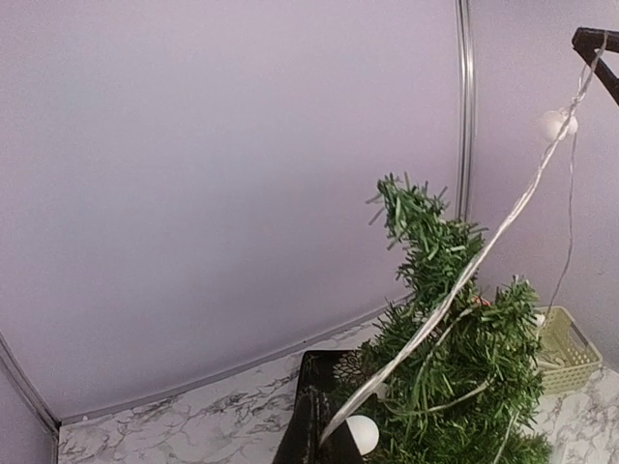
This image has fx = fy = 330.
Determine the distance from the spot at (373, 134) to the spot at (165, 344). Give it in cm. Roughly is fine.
63
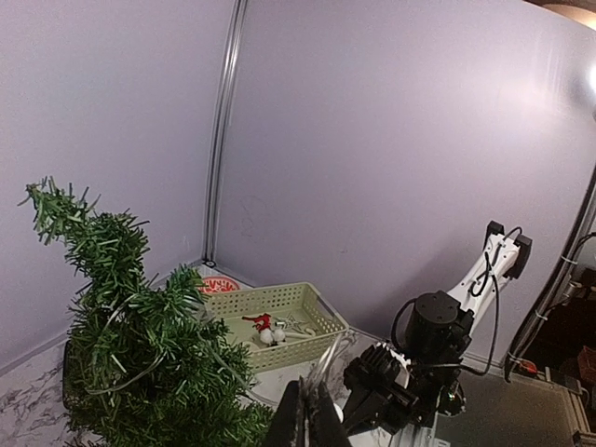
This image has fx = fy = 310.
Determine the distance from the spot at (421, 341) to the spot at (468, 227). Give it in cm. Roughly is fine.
45
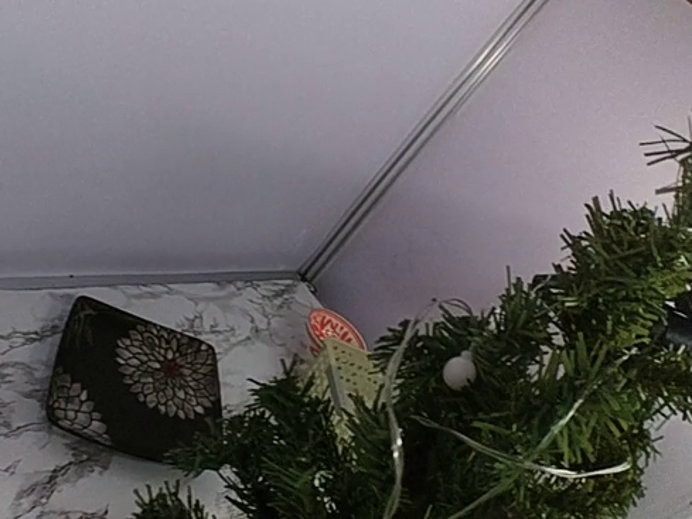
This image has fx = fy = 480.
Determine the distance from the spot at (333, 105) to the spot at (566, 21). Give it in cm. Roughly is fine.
50
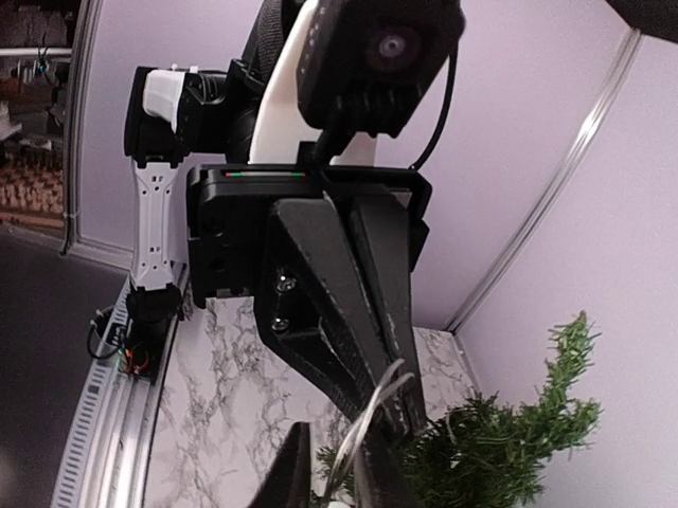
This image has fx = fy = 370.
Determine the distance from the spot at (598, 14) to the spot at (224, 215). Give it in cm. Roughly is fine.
89
